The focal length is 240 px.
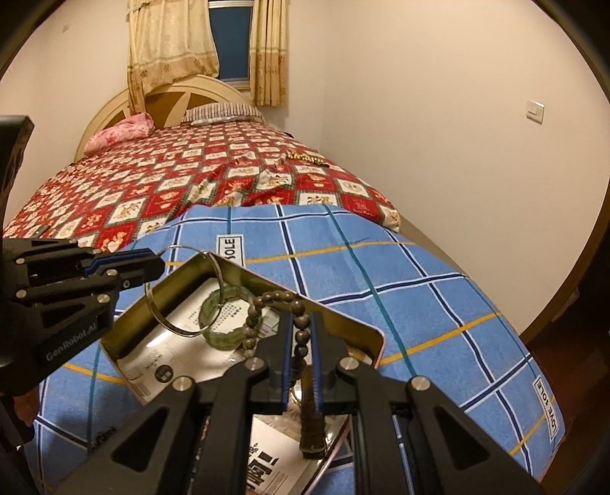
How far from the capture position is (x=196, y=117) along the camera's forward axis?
1.475 m

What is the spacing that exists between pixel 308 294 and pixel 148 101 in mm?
2297

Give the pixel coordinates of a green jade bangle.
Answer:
(225,335)

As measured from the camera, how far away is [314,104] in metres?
2.028

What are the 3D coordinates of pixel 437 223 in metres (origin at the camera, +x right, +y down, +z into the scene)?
(0.815, -0.210, 1.177)

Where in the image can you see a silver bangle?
[172, 327]

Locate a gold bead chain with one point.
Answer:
(307, 157)

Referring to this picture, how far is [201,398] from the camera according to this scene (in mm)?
63

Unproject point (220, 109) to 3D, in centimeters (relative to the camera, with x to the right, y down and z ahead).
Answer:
(-61.7, -122.0, 153.2)

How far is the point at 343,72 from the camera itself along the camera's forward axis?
60.70 inches

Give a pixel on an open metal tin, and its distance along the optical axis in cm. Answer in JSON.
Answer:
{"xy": [179, 280], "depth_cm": 22.0}

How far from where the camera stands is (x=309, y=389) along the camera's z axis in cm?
15.6

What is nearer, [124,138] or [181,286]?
[181,286]

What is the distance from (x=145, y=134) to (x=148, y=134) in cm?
9.5

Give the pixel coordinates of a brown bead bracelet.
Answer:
(259, 304)

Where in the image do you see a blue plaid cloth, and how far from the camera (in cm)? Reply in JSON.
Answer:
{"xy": [381, 266], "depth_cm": 27.9}

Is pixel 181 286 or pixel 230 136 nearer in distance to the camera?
pixel 181 286

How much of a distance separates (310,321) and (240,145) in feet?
2.973

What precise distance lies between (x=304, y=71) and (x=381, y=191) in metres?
1.475

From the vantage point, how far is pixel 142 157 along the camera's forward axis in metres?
0.816

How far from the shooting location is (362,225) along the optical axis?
0.343 m

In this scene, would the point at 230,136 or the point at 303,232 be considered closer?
the point at 303,232

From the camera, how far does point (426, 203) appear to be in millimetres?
1223
